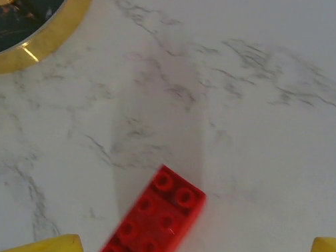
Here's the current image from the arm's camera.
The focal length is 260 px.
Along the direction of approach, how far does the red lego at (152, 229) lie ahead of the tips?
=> 4.0 cm.
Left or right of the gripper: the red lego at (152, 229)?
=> Left.
